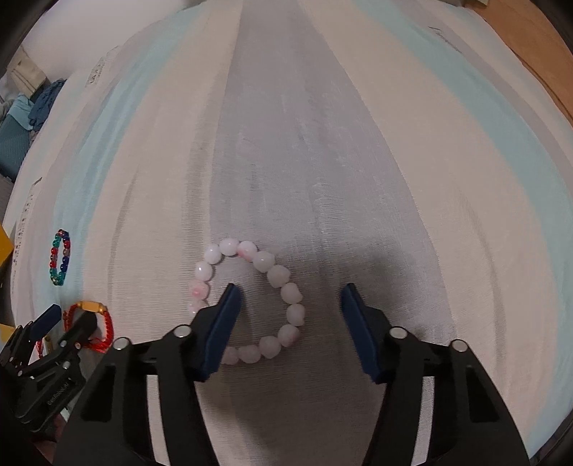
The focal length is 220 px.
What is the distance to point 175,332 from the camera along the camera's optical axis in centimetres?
7.1

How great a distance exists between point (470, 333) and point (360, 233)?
0.339 ft

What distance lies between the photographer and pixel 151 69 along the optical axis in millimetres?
272

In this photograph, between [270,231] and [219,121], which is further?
[219,121]

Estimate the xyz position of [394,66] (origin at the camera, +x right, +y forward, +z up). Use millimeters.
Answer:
(135, 198, 213)

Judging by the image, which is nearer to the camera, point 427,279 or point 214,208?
point 427,279

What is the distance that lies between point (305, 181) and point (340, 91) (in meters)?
0.12

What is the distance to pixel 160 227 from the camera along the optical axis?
5.68 inches

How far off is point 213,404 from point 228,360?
34 millimetres

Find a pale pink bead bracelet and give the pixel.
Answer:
(251, 300)

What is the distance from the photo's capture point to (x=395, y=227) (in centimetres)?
12.5

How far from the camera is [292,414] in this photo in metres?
0.09

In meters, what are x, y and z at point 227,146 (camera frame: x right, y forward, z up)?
(-0.048, 0.165, 0.069)

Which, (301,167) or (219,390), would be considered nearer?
(219,390)

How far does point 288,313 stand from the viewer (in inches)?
4.42

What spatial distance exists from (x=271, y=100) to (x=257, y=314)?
0.18 metres

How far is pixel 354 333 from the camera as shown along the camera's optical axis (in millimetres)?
84

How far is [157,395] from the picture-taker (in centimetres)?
10.0
